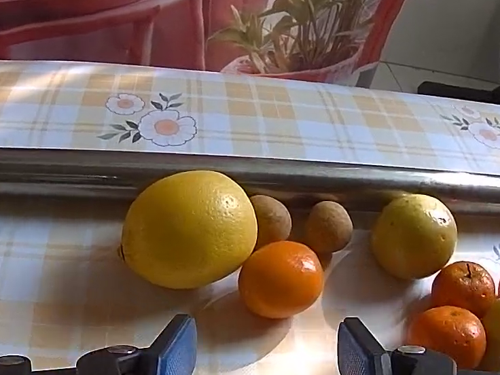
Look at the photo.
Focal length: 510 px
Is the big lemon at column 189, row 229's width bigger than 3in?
no
